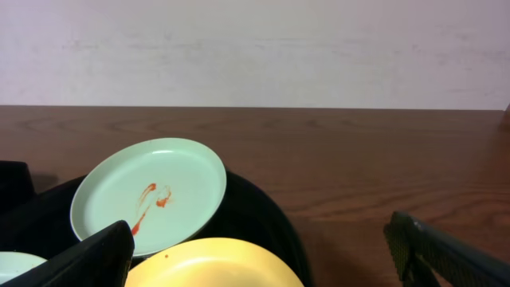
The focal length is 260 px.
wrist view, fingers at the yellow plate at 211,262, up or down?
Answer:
down
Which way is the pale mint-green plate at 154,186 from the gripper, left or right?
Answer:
left
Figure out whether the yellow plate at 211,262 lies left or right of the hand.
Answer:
left
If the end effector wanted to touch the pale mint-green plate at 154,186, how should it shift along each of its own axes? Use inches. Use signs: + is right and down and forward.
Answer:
(-5.1, 4.9, 8.4)
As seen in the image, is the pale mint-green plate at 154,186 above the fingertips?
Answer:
yes
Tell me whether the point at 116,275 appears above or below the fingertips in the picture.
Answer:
below
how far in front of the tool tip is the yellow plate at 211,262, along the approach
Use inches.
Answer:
4.3
